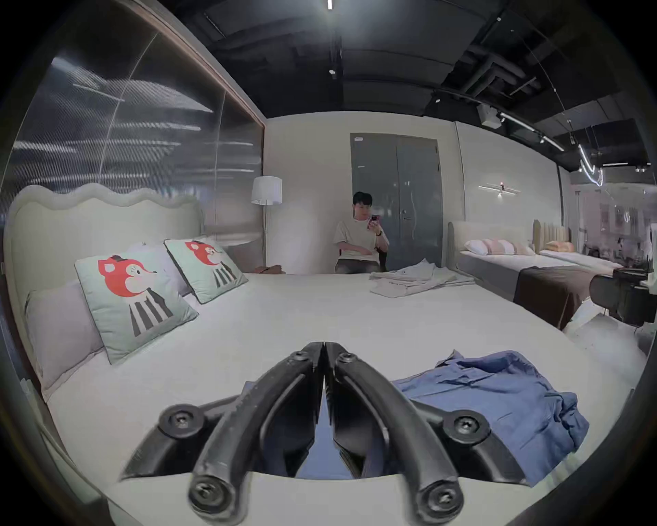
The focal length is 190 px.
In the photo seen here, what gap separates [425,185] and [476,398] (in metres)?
3.026

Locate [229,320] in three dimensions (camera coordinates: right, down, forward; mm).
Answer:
(-368, 215, 641)

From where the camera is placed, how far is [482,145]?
7.667 ft

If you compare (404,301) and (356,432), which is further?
(404,301)

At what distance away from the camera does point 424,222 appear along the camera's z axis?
271.2cm

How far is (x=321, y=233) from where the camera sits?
9.122ft

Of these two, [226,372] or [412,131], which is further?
[412,131]

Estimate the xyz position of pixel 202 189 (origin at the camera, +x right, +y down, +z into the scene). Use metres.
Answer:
(-1.127, -0.648, 1.416)

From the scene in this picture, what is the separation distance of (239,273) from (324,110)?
288.3 centimetres

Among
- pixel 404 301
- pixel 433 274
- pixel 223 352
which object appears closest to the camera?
pixel 223 352

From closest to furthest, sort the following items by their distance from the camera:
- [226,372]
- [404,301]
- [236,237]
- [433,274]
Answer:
[226,372] → [404,301] → [433,274] → [236,237]

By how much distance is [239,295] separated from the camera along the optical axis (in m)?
0.905

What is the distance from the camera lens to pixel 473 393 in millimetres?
251

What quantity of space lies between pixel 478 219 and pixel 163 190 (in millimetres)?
3999

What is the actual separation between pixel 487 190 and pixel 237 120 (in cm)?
396.2

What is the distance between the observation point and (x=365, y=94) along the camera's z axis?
2.032 meters

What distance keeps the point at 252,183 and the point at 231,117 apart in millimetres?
967

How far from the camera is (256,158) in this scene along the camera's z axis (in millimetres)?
2485

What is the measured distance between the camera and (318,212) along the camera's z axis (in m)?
2.740

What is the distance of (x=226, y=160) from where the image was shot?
68.82 inches

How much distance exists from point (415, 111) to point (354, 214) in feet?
7.420

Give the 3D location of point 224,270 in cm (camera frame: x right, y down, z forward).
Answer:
(-58.2, 4.4, 98.0)

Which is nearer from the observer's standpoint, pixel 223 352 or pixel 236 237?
pixel 223 352
